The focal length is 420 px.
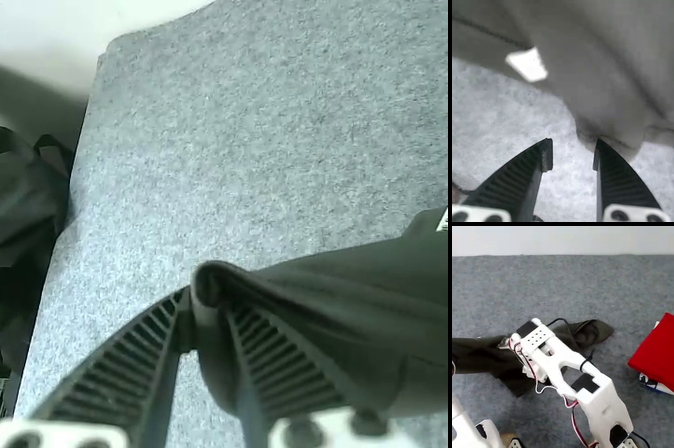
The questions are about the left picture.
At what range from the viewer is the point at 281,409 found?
8.3cm

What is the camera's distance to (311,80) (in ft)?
1.14

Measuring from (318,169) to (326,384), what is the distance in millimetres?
244

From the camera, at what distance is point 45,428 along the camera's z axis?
73 millimetres

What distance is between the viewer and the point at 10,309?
0.51 meters

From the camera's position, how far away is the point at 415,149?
0.906ft

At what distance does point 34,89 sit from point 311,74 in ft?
1.55

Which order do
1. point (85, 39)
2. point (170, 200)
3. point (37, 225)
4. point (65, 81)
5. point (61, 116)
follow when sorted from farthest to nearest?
point (61, 116) > point (65, 81) > point (85, 39) > point (37, 225) > point (170, 200)

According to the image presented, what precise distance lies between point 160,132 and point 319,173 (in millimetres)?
196

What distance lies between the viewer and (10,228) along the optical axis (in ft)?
1.46

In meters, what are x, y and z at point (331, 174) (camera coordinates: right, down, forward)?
(0.078, -0.036, 0.306)

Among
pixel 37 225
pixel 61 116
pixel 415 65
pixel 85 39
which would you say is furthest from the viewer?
pixel 61 116

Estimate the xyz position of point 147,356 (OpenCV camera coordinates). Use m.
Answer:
(-0.018, 0.031, 0.099)

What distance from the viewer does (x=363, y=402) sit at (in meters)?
0.08

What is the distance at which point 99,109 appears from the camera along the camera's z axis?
52.4 cm

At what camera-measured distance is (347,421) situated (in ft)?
0.25

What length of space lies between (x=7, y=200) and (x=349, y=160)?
1.136ft

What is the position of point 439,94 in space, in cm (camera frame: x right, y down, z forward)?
(14.3, -8.6, 28.0)

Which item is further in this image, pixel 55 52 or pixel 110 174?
pixel 55 52

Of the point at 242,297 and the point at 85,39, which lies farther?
the point at 85,39

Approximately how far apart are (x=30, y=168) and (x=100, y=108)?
116 millimetres

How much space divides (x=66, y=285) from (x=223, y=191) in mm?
206

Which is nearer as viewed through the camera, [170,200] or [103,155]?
[170,200]
